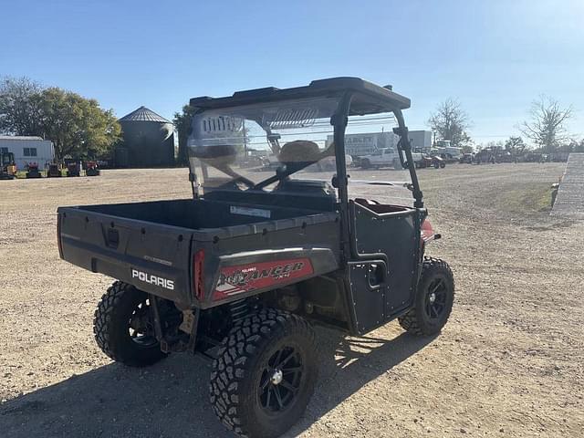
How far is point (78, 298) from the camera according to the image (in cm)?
514

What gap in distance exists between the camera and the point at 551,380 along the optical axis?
11.4ft

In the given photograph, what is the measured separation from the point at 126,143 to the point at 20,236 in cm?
4802

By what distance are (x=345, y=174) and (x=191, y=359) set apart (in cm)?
202

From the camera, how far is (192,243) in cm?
223

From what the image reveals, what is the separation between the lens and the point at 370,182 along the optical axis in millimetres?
3689

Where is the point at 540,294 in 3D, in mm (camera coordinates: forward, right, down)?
(5438, 3000, 908)

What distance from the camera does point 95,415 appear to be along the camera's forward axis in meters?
2.97

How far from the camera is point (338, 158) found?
304cm

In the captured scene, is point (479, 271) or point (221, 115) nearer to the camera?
point (221, 115)

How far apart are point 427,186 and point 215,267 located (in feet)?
66.0

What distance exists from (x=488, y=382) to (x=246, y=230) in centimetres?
233

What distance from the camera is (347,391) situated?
3285 mm

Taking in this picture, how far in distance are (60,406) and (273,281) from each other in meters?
1.81

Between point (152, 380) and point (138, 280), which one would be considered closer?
point (138, 280)

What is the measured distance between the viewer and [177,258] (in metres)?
2.29

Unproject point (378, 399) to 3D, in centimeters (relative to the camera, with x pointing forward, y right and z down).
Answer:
(319, 61, 128)

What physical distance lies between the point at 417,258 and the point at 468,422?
4.36ft

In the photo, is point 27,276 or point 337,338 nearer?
point 337,338

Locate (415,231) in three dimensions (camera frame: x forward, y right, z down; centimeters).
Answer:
(379, 104, 10)

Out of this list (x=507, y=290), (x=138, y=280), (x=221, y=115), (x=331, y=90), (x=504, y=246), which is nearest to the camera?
(x=138, y=280)

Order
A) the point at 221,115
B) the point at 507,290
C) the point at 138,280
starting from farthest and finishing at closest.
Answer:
the point at 507,290, the point at 221,115, the point at 138,280

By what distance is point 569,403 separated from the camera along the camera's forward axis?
3152mm
